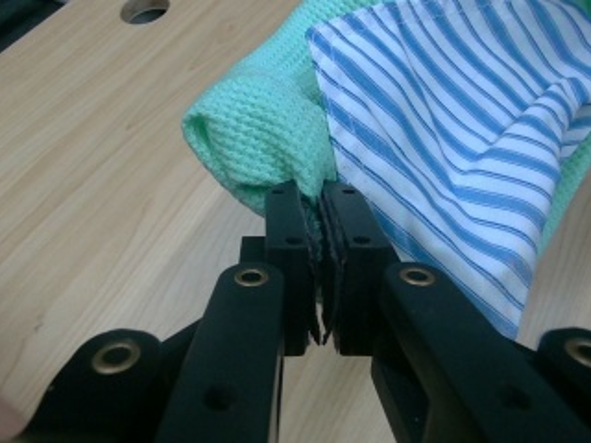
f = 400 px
Prompt: camera to the green cloth near <259, 119> distance pls
Response: 0.103 meters

Prompt: Give the depth of the striped fabric near <460, 130> relative to the camera.
Response: 0.135 meters

Prompt: How far away from the viewer does the point at <150, 283> sit?
Response: 0.246 meters

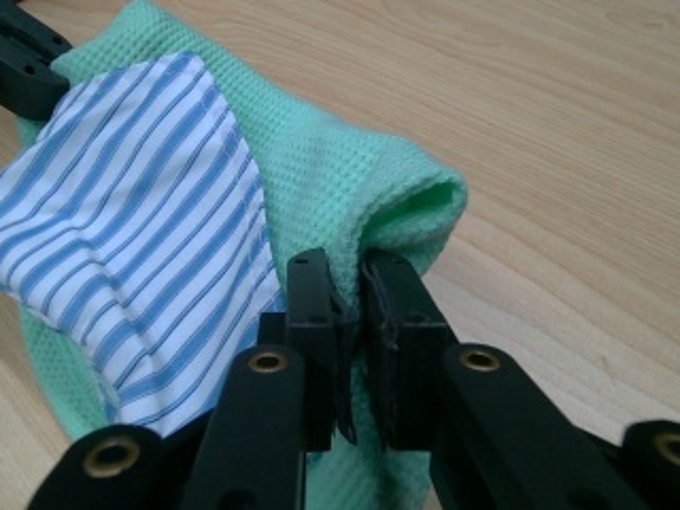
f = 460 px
Prompt: camera to the point at <302, 232> distance pls
Response: 0.116 meters

Prompt: Give the depth of the striped cloth near <120, 245> relative to the camera.
Response: 0.130 meters

Prompt: How far away from the viewer does the point at <568, 175> sit?
Response: 0.203 meters

